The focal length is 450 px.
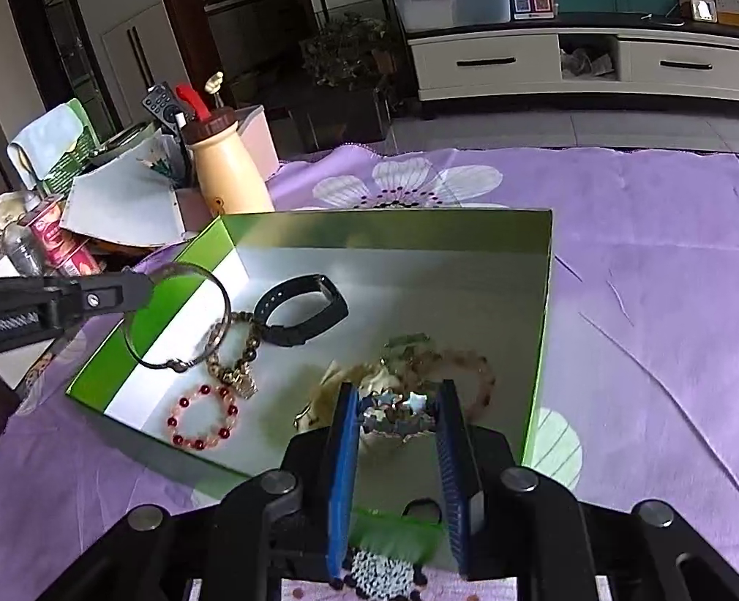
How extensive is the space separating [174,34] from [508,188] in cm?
259.3

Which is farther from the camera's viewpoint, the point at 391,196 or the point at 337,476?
the point at 391,196

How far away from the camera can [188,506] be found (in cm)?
24.8

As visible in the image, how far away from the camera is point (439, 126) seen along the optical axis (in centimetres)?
177.8

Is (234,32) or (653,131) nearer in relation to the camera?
(653,131)

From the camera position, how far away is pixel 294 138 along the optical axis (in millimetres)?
2087

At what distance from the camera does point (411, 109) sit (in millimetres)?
1879

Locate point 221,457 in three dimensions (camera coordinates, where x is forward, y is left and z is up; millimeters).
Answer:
(271, 97, -103)

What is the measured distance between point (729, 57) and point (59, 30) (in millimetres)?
4514

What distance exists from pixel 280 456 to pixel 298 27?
3966 millimetres

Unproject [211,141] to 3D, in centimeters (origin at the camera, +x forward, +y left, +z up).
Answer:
(41.9, 16.3, 15.9)

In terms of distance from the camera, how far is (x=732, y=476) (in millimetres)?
169

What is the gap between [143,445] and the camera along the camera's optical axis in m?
0.222

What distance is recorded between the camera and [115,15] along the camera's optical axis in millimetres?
2109

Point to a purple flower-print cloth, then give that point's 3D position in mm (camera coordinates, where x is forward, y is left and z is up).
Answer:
(700, 318), at (252, -229, -15)

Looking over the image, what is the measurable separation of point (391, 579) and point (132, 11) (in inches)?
120.76

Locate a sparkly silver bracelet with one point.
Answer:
[396,417]

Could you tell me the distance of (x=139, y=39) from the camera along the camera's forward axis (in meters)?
2.208

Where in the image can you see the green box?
(535, 315)

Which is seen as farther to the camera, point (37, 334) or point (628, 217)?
point (628, 217)
